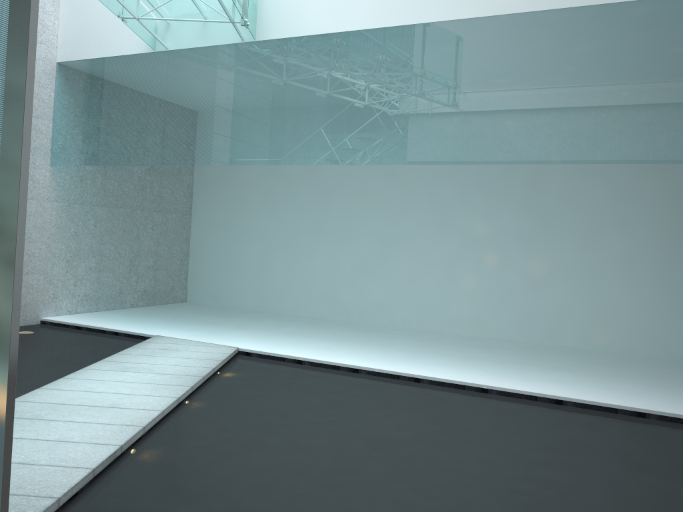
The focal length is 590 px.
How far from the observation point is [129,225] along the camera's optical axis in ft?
23.4

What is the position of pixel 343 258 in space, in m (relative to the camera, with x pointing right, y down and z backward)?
(0.03, 0.28, -7.21)

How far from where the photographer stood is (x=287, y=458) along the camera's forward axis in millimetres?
2749

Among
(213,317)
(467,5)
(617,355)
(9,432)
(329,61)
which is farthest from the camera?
(213,317)

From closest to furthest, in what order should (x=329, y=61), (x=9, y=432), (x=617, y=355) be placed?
(x=9, y=432), (x=329, y=61), (x=617, y=355)

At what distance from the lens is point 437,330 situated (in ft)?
22.0

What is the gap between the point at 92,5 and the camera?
593cm

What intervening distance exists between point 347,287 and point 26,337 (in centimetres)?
346

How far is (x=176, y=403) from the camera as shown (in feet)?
11.1

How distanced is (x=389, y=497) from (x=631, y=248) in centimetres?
453

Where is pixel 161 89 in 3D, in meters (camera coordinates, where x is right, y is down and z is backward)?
(-1.69, -1.36, -5.53)

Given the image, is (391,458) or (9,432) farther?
(391,458)

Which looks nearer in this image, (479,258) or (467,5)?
(467,5)

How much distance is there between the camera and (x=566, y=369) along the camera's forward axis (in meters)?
4.91

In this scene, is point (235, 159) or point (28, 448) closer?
point (28, 448)

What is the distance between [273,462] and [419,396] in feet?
5.13

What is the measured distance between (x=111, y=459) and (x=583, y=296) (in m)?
4.97

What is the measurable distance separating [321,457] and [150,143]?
3.78 meters

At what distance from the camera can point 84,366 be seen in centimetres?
434

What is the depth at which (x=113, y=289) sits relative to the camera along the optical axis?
22.8ft

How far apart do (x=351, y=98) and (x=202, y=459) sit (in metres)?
3.02

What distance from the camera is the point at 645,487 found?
2644 millimetres

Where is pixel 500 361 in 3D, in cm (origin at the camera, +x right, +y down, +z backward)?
(138, 109, -513)
